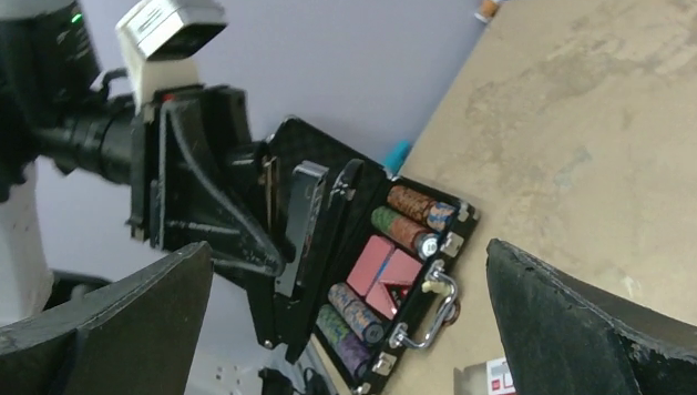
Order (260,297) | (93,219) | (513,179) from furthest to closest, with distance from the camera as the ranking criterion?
(93,219), (513,179), (260,297)

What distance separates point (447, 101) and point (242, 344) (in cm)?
60.8

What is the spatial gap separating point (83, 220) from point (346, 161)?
17.51 inches

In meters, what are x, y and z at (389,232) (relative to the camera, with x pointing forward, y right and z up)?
(0.744, 0.063, -0.053)

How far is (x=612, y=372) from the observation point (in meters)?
0.076

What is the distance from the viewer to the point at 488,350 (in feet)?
1.784

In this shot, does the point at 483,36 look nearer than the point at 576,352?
No

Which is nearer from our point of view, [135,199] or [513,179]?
[135,199]

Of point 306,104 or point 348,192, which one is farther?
point 306,104

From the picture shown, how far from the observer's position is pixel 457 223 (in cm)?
63.2

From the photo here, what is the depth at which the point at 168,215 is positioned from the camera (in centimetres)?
30.0

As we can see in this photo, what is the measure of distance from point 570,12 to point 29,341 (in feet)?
2.566

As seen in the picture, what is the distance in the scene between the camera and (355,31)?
0.852 metres

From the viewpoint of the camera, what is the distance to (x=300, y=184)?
29.1 cm

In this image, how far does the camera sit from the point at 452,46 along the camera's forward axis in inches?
36.33

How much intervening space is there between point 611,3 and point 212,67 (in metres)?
0.600

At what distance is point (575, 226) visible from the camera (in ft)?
1.718

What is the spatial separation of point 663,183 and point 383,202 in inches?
16.59

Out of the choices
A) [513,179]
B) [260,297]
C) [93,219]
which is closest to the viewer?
[260,297]

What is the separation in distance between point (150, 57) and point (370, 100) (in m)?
0.653

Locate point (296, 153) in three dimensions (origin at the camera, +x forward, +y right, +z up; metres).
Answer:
(0.822, -0.089, 0.075)

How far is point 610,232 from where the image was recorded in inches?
19.14

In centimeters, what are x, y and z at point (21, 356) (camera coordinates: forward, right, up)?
(6.5, -4.5, -2.2)
